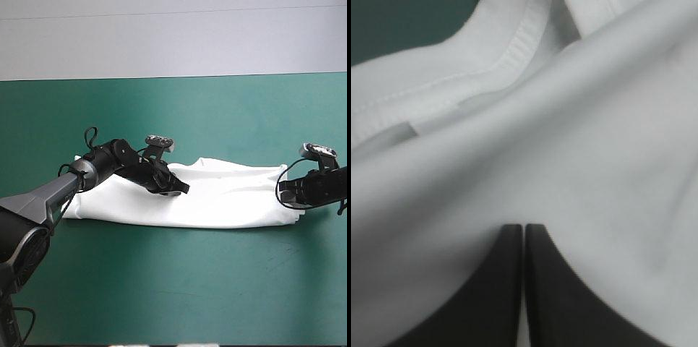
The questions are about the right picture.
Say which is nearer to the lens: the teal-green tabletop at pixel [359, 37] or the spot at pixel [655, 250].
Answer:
the teal-green tabletop at pixel [359, 37]
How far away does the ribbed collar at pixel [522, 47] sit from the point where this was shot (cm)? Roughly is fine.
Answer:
The ribbed collar at pixel [522, 47] sits about 13 cm away.
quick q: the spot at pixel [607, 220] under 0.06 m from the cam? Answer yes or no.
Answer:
No.
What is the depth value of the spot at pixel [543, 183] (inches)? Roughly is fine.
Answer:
I'd say 5 in.
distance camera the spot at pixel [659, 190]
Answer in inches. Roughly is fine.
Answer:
I'd estimate 6 in.
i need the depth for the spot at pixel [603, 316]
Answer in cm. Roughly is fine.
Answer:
Approximately 7 cm.
